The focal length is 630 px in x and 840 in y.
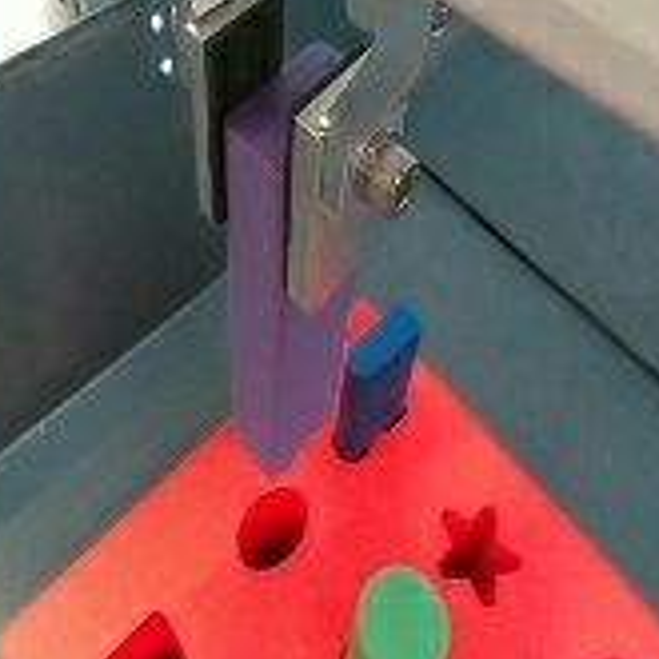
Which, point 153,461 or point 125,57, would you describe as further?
point 153,461

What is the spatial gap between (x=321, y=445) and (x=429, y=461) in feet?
0.174

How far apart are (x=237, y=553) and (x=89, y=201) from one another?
0.170m

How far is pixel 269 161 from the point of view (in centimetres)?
13.6

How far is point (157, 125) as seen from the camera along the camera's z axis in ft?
1.162

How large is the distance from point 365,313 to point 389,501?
8.7 cm

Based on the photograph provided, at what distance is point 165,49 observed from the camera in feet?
1.129

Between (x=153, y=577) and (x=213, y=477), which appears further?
(x=213, y=477)

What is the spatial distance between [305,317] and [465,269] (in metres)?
0.292

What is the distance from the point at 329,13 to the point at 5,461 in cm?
29.2

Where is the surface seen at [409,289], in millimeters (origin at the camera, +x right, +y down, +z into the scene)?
(53, -20, 435)

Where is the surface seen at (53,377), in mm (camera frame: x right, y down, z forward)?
(-165, 21, 355)

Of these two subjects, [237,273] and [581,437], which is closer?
[237,273]

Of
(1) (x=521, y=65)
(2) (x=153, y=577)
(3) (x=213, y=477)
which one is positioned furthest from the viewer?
(1) (x=521, y=65)

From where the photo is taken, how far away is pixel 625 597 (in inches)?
11.47

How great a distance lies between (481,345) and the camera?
41.7 centimetres

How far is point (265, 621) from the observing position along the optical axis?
0.269 meters

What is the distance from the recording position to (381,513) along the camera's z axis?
11.76 inches

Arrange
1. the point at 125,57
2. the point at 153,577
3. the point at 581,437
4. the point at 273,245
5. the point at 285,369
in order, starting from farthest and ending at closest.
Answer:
the point at 581,437 > the point at 125,57 > the point at 153,577 > the point at 285,369 > the point at 273,245

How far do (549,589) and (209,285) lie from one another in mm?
247

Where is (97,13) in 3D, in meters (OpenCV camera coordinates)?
(-0.120, -0.123, 0.312)

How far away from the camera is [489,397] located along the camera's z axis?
0.398 meters

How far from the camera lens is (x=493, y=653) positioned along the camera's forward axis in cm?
27.3
